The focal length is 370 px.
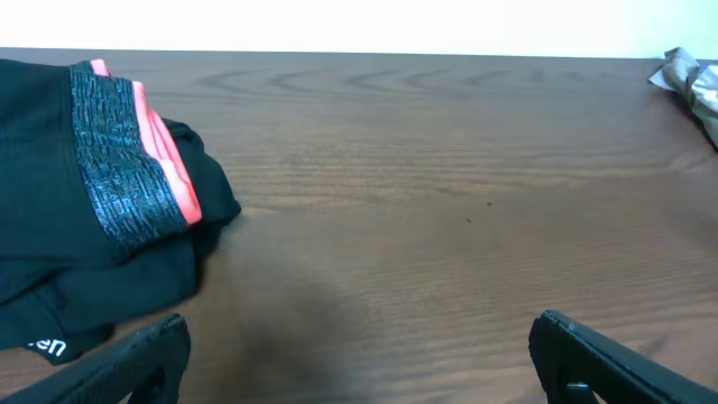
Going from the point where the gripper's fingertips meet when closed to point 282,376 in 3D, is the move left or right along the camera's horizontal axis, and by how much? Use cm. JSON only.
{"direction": "left", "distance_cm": 5.1}

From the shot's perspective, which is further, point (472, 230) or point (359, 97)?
point (359, 97)

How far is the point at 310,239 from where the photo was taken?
0.32 meters

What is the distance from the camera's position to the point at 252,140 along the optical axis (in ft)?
1.34

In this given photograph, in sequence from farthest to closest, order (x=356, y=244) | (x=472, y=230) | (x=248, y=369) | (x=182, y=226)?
(x=472, y=230)
(x=356, y=244)
(x=248, y=369)
(x=182, y=226)

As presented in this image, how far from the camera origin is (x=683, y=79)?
598mm

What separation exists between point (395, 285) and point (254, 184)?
0.17 metres

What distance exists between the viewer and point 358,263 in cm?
30.8

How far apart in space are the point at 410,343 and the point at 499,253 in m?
0.13

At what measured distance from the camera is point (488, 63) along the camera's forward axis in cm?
64.7

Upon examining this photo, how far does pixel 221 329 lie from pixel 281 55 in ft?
1.47

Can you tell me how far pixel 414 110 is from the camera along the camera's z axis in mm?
497

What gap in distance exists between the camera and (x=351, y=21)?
586 millimetres

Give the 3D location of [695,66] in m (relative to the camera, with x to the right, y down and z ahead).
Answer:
(0.548, -0.223, 0.593)

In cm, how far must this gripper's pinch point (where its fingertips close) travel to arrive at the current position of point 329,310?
18.7

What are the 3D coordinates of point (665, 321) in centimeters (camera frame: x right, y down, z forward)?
(25.7, 10.0, 30.4)

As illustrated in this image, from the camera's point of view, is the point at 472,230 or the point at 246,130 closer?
the point at 472,230

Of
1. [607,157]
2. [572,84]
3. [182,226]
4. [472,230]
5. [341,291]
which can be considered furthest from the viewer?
[572,84]

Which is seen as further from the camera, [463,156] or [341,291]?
[463,156]

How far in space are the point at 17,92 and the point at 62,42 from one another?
0.38 meters

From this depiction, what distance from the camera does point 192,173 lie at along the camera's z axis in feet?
0.85

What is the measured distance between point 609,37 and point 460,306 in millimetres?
736

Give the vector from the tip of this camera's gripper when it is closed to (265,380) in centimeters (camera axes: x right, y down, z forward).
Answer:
(-6.1, 8.1, 13.9)

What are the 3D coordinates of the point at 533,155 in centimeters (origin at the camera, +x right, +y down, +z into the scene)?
(21.6, -5.9, 45.6)

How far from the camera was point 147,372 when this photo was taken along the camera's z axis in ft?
0.26

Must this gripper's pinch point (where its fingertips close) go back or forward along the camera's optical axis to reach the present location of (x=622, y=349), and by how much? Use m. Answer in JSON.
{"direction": "back", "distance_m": 0.027}

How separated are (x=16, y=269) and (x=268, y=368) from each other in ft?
0.49
